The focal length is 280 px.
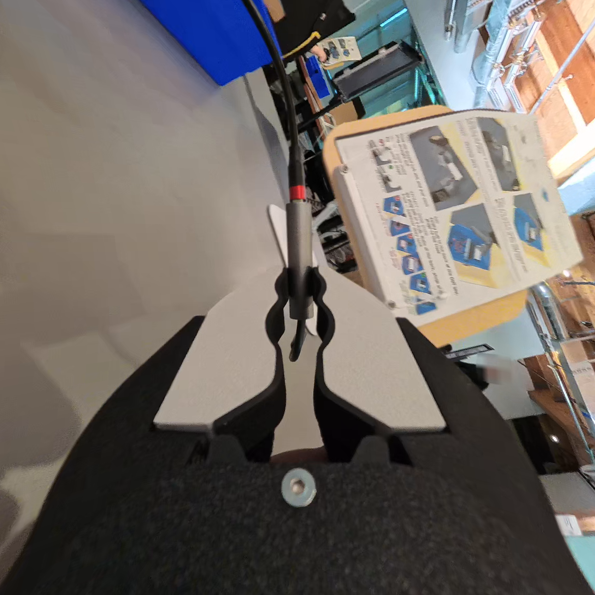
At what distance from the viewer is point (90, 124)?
19.6cm

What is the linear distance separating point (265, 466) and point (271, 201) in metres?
0.47

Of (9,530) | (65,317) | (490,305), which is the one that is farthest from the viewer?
(490,305)

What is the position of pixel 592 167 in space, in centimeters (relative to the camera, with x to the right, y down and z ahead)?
(256.1, -113.6, 239.5)

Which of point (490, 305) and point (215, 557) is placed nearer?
point (215, 557)

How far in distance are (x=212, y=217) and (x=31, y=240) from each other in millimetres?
170

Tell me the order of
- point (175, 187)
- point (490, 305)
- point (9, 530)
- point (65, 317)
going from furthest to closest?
point (490, 305) → point (175, 187) → point (65, 317) → point (9, 530)

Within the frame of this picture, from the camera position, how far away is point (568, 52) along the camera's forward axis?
3.04 metres

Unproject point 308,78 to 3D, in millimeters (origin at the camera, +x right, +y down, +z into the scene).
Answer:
(106, -1954, 2466)

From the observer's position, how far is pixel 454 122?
418mm

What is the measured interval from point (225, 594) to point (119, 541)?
0.02 meters

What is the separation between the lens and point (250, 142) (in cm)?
47.9

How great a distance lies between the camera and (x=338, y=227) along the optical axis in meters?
3.00

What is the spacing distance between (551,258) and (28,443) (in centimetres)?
62.0

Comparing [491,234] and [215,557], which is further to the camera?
[491,234]

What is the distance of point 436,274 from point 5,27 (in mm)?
448

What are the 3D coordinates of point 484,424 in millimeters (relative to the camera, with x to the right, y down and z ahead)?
(42, 28, 63)

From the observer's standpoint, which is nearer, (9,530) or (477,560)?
(477,560)

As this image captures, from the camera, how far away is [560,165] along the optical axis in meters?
3.23

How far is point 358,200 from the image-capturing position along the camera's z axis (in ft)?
1.21

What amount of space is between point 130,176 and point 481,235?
44.0 centimetres

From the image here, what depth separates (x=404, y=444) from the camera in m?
0.06

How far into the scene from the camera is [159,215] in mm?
229
